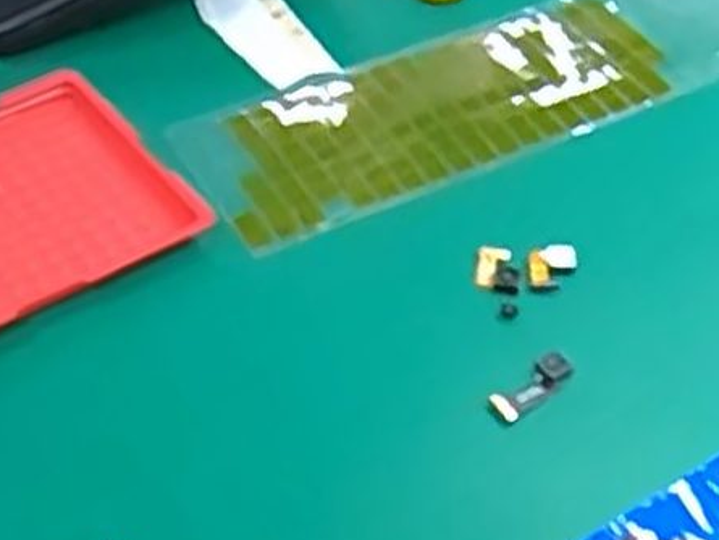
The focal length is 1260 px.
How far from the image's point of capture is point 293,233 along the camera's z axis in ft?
1.372

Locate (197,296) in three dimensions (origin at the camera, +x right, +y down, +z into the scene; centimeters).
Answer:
(-5.2, 0.8, 40.5)

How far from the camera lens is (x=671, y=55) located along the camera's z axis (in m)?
0.490

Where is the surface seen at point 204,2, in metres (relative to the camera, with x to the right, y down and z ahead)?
(-0.061, -0.106, 0.500)

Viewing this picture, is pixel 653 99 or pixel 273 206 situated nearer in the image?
pixel 273 206

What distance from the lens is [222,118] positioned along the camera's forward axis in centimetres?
45.5

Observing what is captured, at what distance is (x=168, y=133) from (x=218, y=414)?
0.104m

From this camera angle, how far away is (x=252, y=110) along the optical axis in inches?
18.00

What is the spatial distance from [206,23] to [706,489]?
0.269 m

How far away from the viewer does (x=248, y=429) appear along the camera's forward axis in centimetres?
41.6

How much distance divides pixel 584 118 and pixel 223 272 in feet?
0.494

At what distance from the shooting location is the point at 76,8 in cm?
47.1

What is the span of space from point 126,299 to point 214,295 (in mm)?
27

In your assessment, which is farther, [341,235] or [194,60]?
[194,60]

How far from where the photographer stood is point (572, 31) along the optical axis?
0.503 meters

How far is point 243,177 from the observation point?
1.417 ft

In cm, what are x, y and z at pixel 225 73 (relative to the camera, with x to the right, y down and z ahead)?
(-5.0, -7.4, 47.3)

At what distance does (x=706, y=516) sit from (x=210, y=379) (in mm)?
161

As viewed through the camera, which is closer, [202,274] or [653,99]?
[202,274]

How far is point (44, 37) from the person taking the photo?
18.79 inches

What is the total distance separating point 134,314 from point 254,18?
0.148 meters
